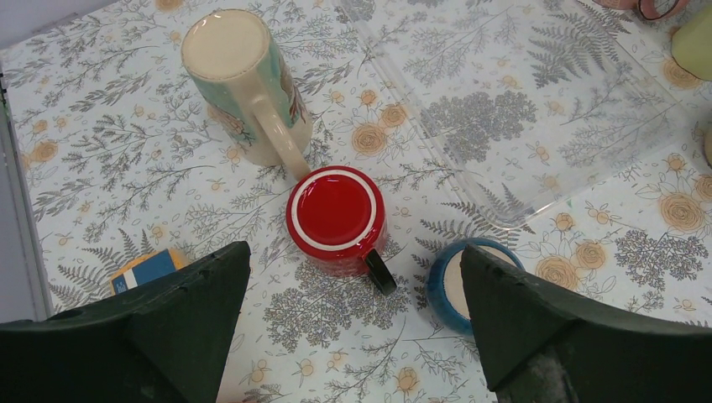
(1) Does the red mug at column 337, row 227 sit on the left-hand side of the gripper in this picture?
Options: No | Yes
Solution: Yes
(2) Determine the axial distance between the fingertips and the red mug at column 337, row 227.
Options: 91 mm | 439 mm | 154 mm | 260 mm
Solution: 91 mm
